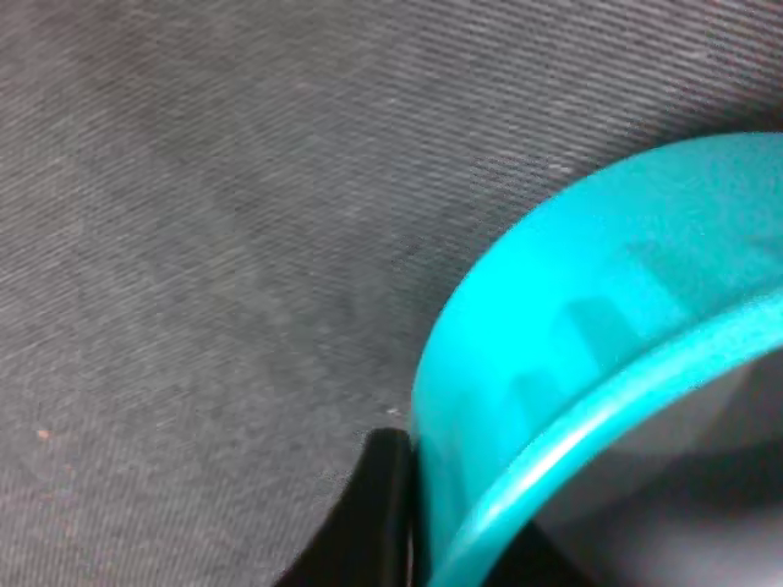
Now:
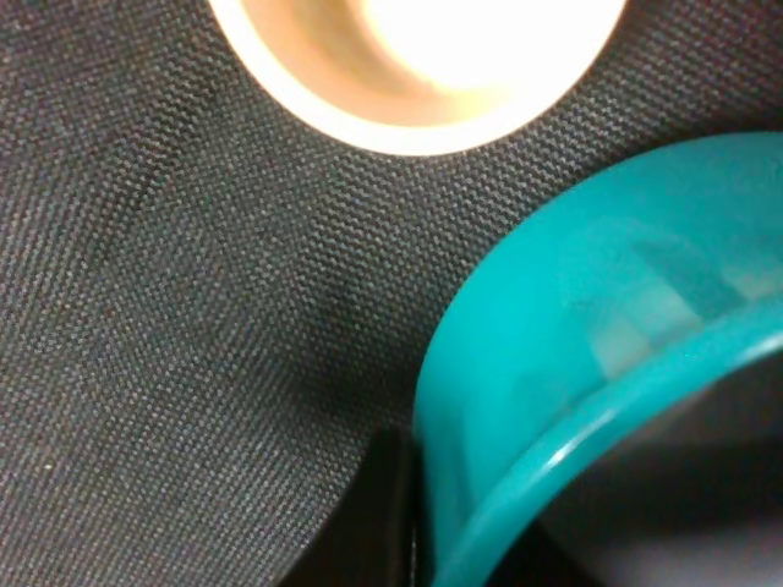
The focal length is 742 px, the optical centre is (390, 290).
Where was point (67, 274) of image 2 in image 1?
out of view
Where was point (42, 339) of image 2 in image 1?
out of view
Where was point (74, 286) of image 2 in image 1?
out of view
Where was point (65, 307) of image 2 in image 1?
out of view
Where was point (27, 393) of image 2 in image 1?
out of view
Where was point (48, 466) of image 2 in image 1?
out of view
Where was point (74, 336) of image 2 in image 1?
out of view
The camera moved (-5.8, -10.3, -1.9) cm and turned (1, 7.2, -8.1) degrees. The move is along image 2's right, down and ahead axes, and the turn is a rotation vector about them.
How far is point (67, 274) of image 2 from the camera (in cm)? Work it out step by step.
Same point in image 1: out of view, so can't triangulate
Depth by eye ≈ 15.4 cm
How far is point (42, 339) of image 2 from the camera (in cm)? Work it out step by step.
Same point in image 1: out of view, so can't triangulate
Depth by eye ≈ 16.0 cm
